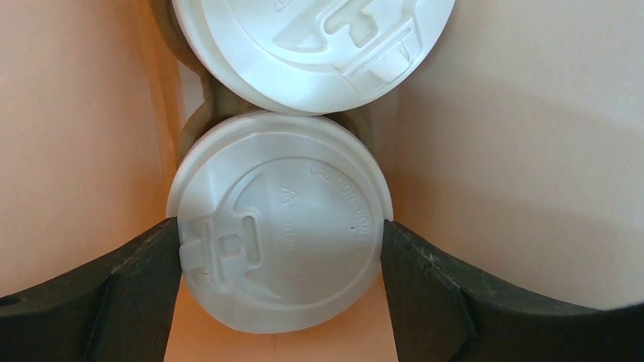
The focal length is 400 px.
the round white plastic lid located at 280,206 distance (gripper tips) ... 1.1 centimeters
